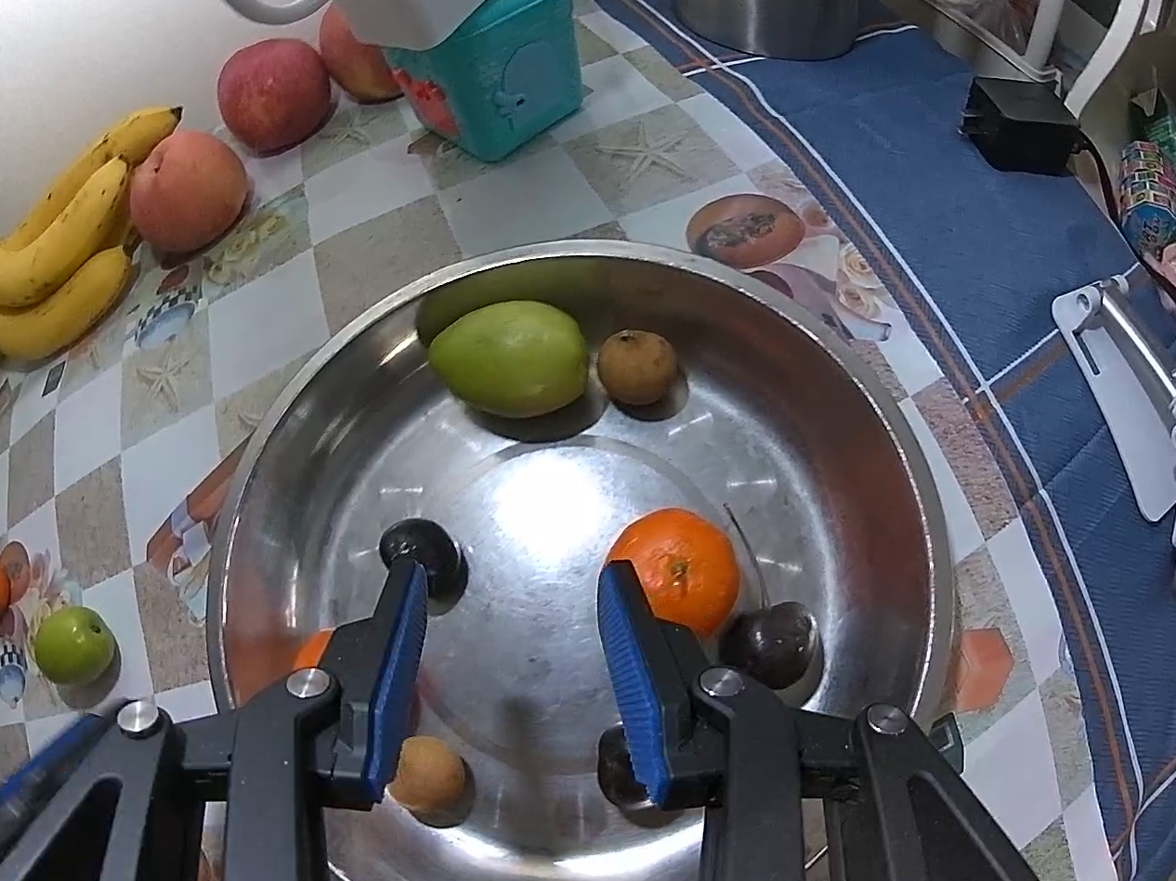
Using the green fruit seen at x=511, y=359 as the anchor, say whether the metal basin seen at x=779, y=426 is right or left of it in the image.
right
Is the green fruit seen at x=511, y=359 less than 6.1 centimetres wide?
yep
